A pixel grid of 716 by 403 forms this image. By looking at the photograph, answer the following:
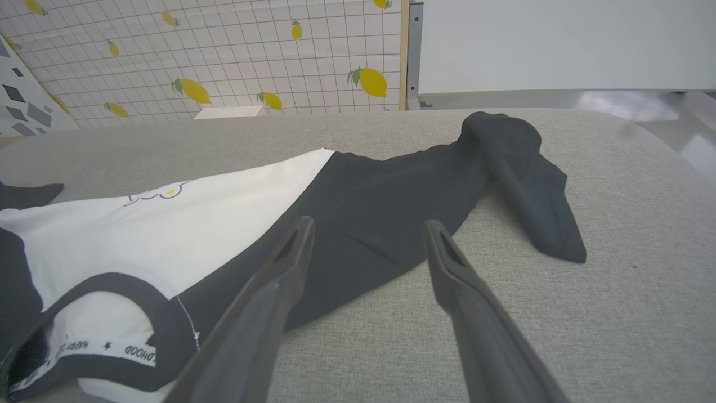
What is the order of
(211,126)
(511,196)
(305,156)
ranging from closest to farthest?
(511,196), (305,156), (211,126)

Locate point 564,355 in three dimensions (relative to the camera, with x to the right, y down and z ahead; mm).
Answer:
(127, 95, 166)

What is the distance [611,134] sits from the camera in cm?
32.6

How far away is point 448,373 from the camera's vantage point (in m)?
0.164

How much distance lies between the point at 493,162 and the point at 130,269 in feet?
1.028

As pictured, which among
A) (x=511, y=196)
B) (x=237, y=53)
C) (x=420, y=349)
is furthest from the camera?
(x=237, y=53)

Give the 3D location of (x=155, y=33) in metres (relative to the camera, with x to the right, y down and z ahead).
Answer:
(-0.559, -0.464, 0.736)

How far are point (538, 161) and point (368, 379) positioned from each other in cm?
22.6

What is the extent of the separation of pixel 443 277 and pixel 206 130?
14.83 inches

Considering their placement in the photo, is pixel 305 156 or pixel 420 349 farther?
pixel 305 156

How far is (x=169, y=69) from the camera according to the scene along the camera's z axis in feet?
2.652

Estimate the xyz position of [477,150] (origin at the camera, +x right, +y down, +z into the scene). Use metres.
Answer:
(0.118, -0.050, 0.275)

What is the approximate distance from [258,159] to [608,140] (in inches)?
16.01

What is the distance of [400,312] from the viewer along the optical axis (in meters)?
0.189

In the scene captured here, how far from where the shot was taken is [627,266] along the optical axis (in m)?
0.203

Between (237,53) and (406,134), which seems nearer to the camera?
(406,134)

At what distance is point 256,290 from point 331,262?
0.137m

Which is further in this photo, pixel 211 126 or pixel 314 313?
pixel 211 126

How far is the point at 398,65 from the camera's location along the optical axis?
745 mm

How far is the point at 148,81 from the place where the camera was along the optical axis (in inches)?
33.10

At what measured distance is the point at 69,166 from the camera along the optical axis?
0.342 metres

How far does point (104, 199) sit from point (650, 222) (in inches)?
20.14

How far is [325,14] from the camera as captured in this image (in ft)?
2.218
